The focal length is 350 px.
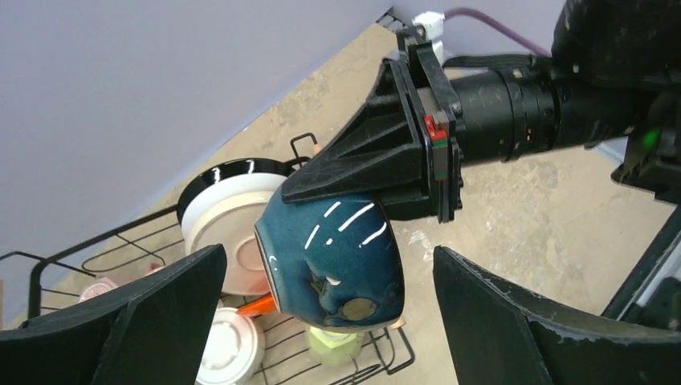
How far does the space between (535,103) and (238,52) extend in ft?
1.872

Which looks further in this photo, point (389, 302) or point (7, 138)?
point (7, 138)

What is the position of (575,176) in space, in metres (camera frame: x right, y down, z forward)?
(0.415, -0.031, 0.620)

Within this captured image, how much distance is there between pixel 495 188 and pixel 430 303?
9.43 inches

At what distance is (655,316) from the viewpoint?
503mm

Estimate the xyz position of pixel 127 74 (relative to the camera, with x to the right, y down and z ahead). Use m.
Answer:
(-0.327, -0.180, 0.515)

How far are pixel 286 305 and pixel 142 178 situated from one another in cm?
57.9

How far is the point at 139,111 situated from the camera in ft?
1.850

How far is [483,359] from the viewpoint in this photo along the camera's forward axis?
3.77 inches

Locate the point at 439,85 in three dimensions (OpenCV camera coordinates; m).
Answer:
(0.053, -0.061, 0.194)

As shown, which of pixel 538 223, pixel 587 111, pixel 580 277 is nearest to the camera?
pixel 587 111

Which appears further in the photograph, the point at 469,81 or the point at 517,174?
the point at 517,174

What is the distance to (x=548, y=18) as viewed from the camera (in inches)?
23.49

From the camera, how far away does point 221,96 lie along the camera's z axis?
663 millimetres

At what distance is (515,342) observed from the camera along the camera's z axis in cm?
7.8

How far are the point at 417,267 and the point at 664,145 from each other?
17.10 inches

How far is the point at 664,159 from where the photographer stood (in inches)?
7.01

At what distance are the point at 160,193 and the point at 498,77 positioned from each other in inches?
26.71

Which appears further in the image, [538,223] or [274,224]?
[538,223]

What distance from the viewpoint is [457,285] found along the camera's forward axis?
0.381 ft

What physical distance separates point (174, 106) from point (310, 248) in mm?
534

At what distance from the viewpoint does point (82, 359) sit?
6.7 centimetres

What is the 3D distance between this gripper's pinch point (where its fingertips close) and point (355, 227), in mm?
43

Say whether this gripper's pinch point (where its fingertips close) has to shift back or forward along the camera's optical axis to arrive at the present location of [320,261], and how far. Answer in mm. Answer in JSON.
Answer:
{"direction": "forward", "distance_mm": 38}

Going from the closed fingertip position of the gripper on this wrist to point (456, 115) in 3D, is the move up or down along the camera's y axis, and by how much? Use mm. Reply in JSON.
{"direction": "up", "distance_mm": 65}

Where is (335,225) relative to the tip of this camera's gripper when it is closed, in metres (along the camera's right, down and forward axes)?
(0.002, -0.007, 0.041)

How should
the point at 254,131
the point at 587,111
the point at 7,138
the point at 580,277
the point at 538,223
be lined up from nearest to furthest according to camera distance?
the point at 587,111 < the point at 7,138 < the point at 580,277 < the point at 538,223 < the point at 254,131
